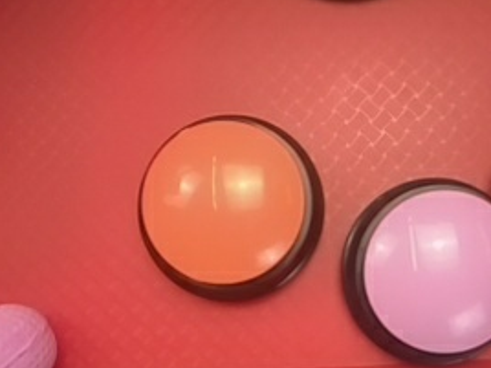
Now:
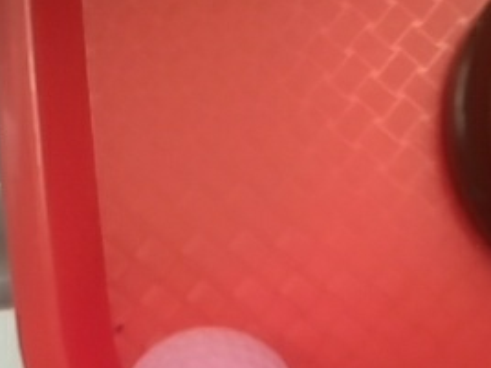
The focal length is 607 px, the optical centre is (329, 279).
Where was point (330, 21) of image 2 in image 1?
[96, 158]
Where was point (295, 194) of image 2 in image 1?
[72, 243]
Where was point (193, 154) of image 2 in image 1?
[24, 221]
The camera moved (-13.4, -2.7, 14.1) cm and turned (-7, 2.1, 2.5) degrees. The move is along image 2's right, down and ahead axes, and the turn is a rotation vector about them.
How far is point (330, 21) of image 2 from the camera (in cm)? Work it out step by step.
Match in image 1: (96, 158)
Lens distortion: small
Corrected for the turn = (96, 158) rotated by (7, -2.1, -2.5) degrees = (55, 87)
Shift in x = 55 − 330 = -275 px
Pixels from centre = 55 − 329 = -274 px
Depth = (focal length × move right − pixels from centre × move ahead) / shift = (607 × (-13.4) − (-274) × 14.1) / (-275) = (-8133.8 − (-3863.4)) / (-275) = -4270.4 / (-275) = 15.5 cm
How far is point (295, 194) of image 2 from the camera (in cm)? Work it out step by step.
Match in image 1: (72, 243)
Lens distortion: small
Corrected for the turn = (72, 243) rotated by (7, -2.1, -2.5) degrees = (38, 179)
Shift in x = 38 − 295 = -257 px
Pixels from centre = 38 − 329 = -291 px
Depth = (focal length × move right − pixels from centre × move ahead) / shift = (607 × (-13.4) − (-291) × 14.1) / (-257) = (-8133.8 − (-4103.1)) / (-257) = -4030.7 / (-257) = 15.7 cm
